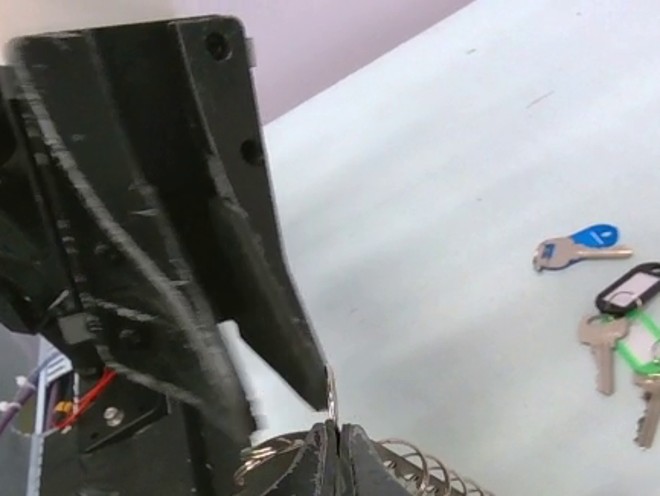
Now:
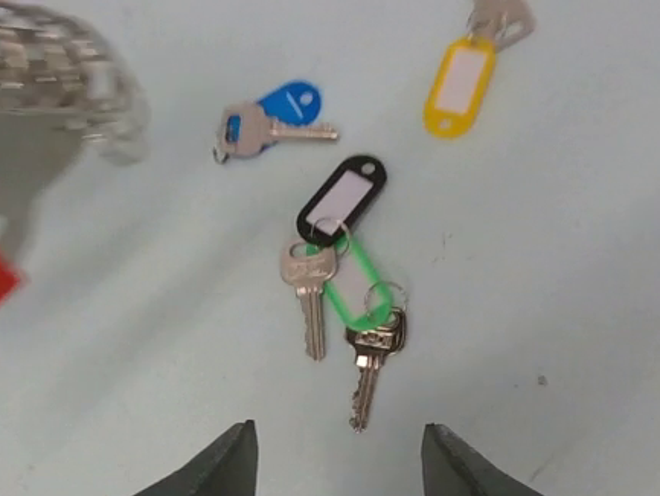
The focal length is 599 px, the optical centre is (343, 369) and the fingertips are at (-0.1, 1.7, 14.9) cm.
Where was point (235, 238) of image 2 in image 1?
[542, 316]
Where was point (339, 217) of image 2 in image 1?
[632, 293]
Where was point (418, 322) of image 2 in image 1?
out of view
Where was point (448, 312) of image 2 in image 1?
out of view
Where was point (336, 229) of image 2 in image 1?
[629, 303]
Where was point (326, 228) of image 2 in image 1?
[621, 302]
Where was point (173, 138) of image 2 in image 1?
[499, 259]
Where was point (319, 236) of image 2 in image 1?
[613, 308]
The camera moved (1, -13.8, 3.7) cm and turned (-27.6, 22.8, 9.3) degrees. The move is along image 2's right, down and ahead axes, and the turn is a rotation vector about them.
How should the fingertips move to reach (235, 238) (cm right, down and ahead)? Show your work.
In image 1: (542, 316)
Lens distortion: small
Without the rotation = (542, 316) rotated by (27.6, -22.8, -9.3) degrees = (267, -23)
Shift in y = -23 − 238 = -261 px
Pixels from centre = -23 − 369 = -392 px
Depth = (focal length × move down − pixels from centre × move ahead) / shift = (599 × (-13.8) − (-392) × 3.7) / (-261) = (-8266.2 − (-1450.4)) / (-261) = -6815.8 / (-261) = 26.1 cm
Right of the camera = (x − centre x) × depth / focal length = (235 − 343) × 26.1 / 599 = -4.7 cm
Down from the camera = (y − centre y) × depth / focal length = (238 − 369) × 26.1 / 599 = -5.7 cm
From the fingertips = (right, down, depth) − fingertips = (-4.7, -5.7, 26.1) − (-0.1, 1.7, 14.9) = (-4.6, -7.4, 11.2) cm
Between the fingers? no
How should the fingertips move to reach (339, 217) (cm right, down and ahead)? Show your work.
In image 1: (632, 293)
Lens distortion: small
Without the rotation = (632, 293) rotated by (27.6, -22.8, -9.3) degrees = (358, -56)
Shift in y = -56 − 217 = -273 px
Pixels from centre = -56 − 369 = -425 px
Depth = (focal length × move down − pixels from centre × move ahead) / shift = (599 × (-13.8) − (-425) × 3.7) / (-273) = (-8266.2 − (-1572.5)) / (-273) = -6693.7 / (-273) = 24.5 cm
Right of the camera = (x − centre x) × depth / focal length = (339 − 343) × 24.5 / 599 = -0.2 cm
Down from the camera = (y − centre y) × depth / focal length = (217 − 369) × 24.5 / 599 = -6.2 cm
From the fingertips = (right, down, depth) − fingertips = (-0.2, -6.2, 24.5) − (-0.1, 1.7, 14.9) = (-0.1, -7.9, 9.6) cm
Between the fingers? no
